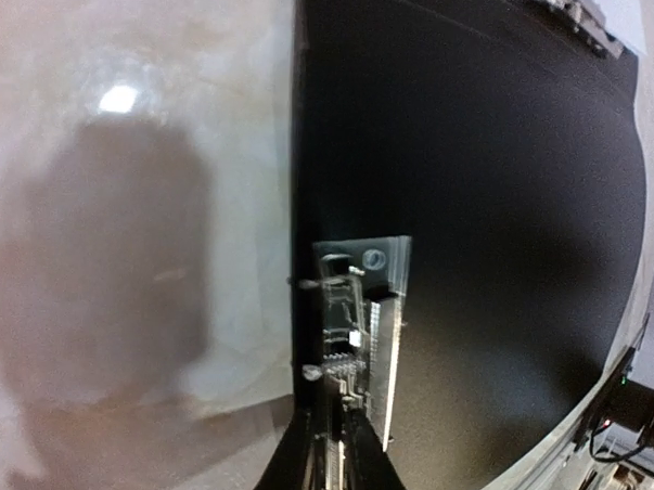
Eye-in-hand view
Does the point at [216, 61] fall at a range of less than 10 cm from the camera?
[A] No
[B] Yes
[B]
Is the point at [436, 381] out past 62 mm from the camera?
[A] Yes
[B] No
[A]
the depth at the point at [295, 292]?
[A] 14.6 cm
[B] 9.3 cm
[B]
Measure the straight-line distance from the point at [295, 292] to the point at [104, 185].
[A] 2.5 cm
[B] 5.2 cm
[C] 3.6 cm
[B]
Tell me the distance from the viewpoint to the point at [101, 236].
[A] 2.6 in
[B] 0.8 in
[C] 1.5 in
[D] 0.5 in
[A]
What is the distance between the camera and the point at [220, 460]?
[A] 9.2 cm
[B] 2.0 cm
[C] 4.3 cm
[A]
